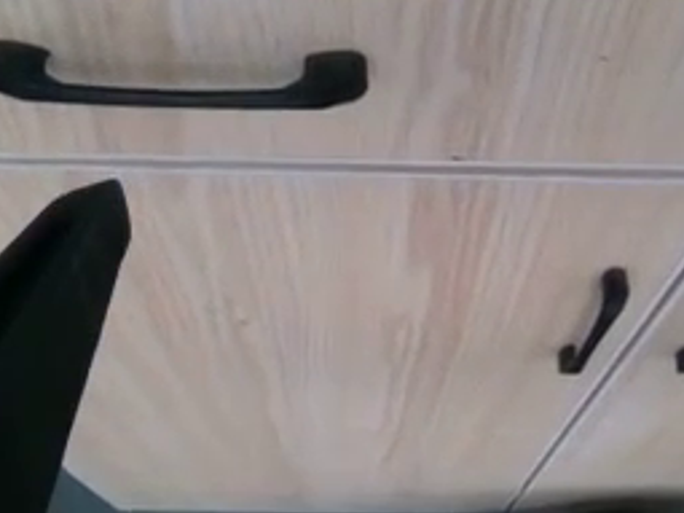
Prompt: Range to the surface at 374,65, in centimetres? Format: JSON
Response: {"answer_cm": 29.8}

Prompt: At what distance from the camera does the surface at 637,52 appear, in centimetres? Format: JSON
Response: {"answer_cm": 28.5}

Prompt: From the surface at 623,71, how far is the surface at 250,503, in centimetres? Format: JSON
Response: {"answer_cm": 73.1}

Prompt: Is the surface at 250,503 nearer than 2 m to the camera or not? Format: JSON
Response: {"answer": true}

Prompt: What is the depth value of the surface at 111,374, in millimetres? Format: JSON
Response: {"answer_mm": 578}

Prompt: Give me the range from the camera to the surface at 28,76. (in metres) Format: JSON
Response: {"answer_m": 0.295}

